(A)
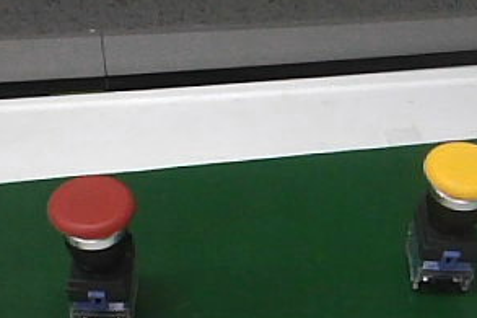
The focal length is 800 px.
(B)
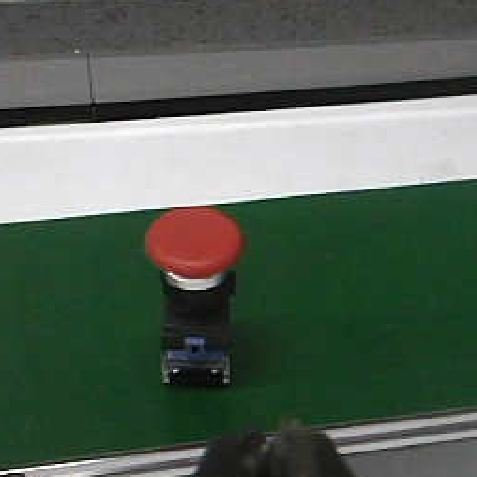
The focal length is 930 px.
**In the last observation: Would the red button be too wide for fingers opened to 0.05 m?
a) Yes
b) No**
b

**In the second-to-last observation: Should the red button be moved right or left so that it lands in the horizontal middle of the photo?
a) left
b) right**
b

